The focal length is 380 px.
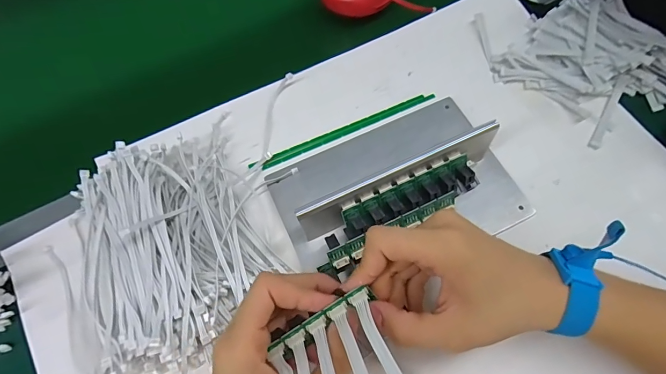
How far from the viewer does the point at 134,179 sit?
32.2 cm

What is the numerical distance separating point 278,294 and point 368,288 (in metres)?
0.06

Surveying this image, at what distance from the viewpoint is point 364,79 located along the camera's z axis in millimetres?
401

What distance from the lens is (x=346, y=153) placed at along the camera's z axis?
0.36m

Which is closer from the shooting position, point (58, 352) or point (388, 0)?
point (58, 352)

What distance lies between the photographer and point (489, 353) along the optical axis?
0.28 meters

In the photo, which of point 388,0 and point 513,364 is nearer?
point 513,364

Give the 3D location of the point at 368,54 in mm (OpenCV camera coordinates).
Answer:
(39, -142, 408)

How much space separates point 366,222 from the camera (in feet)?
0.94

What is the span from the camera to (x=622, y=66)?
1.168ft

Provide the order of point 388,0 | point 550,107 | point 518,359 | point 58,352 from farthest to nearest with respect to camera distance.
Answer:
1. point 388,0
2. point 550,107
3. point 58,352
4. point 518,359

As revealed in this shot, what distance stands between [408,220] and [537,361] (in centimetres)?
14.1

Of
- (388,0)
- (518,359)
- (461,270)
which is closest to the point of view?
(461,270)

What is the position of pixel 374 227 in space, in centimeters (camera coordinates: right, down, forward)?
(2.6, 2.5, 22.8)

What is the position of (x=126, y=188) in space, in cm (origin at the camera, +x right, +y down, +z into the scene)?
(-16.8, 0.2, 32.1)

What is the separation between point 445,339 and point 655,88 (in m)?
0.35

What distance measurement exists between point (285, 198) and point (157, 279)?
118mm

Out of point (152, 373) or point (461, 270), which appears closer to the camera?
point (461, 270)

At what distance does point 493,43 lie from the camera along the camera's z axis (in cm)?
41.1

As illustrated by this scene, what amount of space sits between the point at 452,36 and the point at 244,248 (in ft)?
1.03

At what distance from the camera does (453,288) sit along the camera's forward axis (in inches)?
8.56

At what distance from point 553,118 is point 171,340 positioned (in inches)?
15.28

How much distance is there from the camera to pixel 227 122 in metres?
0.39
